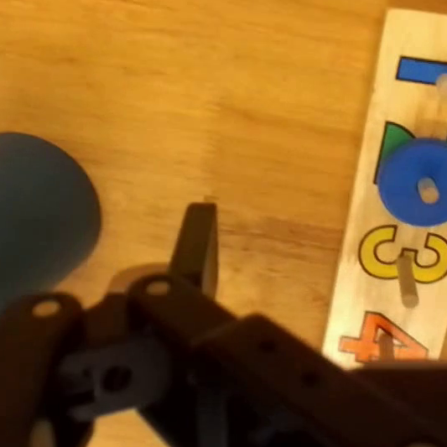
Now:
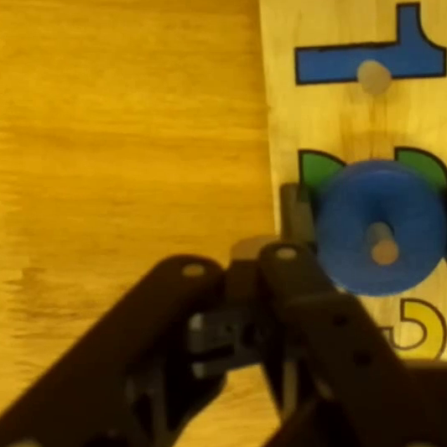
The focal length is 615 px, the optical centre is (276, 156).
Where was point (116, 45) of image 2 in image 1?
[301, 62]
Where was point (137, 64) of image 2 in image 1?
[312, 76]
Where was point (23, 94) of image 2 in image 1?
[233, 83]
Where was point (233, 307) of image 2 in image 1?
on the gripper
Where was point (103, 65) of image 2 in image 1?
[289, 73]
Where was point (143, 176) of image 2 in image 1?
[299, 148]
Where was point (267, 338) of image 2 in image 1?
on the gripper
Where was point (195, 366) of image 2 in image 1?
on the gripper
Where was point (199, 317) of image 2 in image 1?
on the gripper
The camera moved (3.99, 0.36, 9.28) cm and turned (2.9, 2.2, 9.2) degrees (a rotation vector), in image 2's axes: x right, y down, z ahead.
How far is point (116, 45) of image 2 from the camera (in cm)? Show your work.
Same point in image 1: (301, 62)
Lens distortion: small
With the camera's turn undone = (301, 62) rotated by (-2.9, -2.2, -9.2) degrees = (265, 93)
Parallax in x = 265 - 116 = 149 px
Pixels from centre = 265 - 276 = -11 px
Depth = (focal length * move right - pixels from centre * move ahead) / parallax = (615 * 3.99 - (-11) * 9.28) / 149 = (2453.85 - (-102.08)) / 149 = 2555.93 / 149 = 17.2 cm
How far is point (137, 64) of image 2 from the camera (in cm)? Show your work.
Same point in image 1: (312, 76)
Lens distortion: small
With the camera's turn undone = (312, 76) rotated by (-2.9, -2.2, -9.2) degrees = (278, 105)
Parallax in x = 278 - 137 = 141 px
Pixels from centre = 278 - 276 = 2 px
Depth = (focal length * move right - pixels from centre * move ahead) / parallax = (615 * 3.99 - 2 * 9.28) / 141 = (2453.85 - 18.56) / 141 = 2435.29 / 141 = 17.3 cm
